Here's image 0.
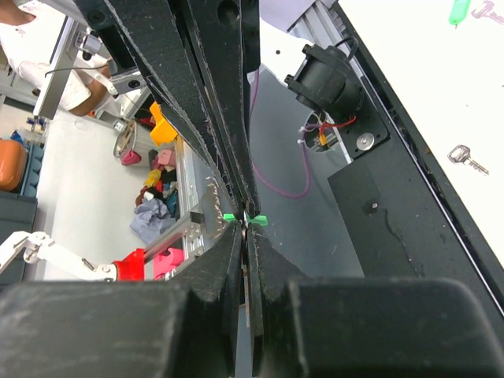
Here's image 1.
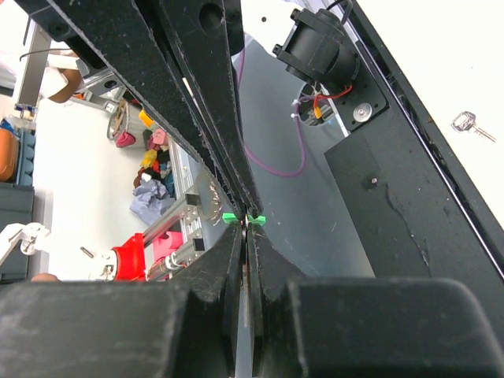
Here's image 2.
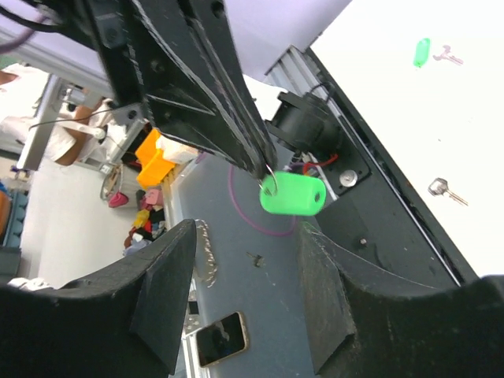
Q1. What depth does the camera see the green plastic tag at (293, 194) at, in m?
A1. Approximately 0.16 metres

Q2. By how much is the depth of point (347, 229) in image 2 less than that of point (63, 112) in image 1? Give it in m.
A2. 1.97 metres

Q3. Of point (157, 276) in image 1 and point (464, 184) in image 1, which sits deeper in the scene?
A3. Point (157, 276) in image 1

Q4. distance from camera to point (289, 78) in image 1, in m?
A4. Approximately 0.60 metres

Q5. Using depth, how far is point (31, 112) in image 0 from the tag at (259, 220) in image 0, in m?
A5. Approximately 3.12 metres

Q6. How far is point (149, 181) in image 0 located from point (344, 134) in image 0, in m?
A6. Approximately 2.26 metres

